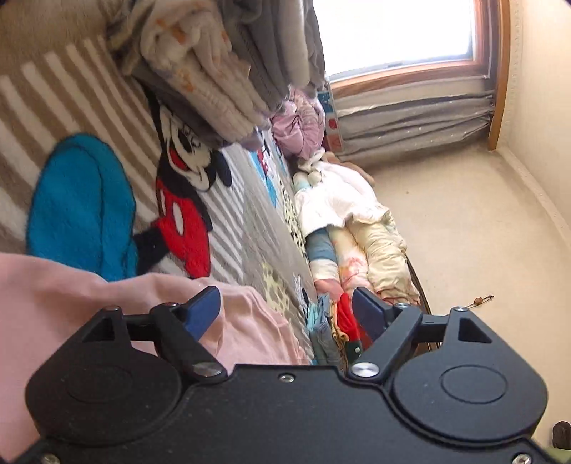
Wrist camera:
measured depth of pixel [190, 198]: 24 centimeters
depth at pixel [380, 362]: 6 centimeters
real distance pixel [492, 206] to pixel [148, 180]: 220 centimeters
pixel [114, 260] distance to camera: 13 centimeters
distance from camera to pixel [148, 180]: 18 centimeters
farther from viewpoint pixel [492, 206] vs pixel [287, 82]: pixel [492, 206]
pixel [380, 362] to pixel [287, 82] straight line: 32 centimeters
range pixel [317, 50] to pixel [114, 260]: 30 centimeters
